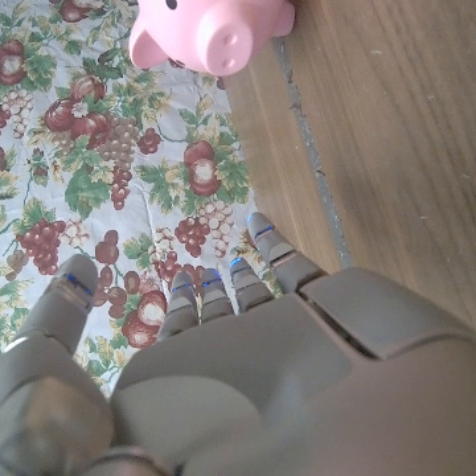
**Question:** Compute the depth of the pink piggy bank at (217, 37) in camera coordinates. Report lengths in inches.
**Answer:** About 7.2 inches.

